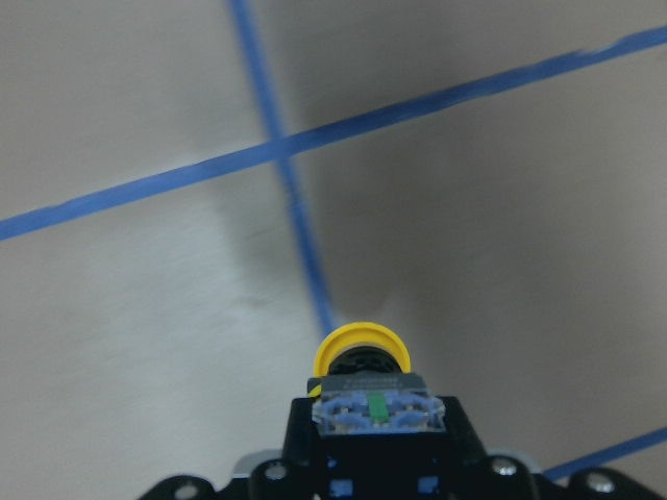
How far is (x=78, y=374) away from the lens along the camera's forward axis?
10.53 inches

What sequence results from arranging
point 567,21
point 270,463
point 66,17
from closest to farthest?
point 270,463 < point 66,17 < point 567,21

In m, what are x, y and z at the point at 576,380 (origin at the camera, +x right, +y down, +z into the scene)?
(0.149, 0.080, 0.299)

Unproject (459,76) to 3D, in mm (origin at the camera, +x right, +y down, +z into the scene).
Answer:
(68, -98, 269)

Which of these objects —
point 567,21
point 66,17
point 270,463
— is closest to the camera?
point 270,463

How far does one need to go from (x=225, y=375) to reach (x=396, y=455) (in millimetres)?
171

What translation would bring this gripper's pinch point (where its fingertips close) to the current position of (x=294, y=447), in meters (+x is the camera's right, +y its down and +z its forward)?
(-0.023, -0.007, -0.035)

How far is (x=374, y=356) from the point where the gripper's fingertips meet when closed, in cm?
2.7

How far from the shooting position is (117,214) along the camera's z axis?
260mm

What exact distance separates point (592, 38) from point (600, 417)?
0.23 meters

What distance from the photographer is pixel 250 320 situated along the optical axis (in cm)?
27.4

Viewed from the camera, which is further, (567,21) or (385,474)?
(567,21)

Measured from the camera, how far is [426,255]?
0.28 m

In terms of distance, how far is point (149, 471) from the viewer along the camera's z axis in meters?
0.28

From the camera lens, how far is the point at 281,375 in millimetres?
279

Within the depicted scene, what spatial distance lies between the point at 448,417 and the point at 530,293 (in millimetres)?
173

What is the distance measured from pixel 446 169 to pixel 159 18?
0.17 meters

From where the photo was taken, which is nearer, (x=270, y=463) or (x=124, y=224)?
(x=270, y=463)

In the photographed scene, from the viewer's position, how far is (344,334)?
0.636 ft

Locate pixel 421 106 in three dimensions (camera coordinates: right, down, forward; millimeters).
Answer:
(47, -81, 269)

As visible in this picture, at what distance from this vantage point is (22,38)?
0.24 m

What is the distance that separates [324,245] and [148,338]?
11.1 cm

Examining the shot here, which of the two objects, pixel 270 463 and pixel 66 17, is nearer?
pixel 270 463

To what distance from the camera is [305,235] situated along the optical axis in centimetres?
27.1

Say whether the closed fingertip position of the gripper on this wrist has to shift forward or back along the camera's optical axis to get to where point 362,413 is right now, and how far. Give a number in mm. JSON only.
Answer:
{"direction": "back", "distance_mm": 27}

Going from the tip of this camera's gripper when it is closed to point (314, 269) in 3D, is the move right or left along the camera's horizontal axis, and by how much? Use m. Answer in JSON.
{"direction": "left", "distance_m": 0.025}

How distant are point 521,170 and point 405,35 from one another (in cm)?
10.0
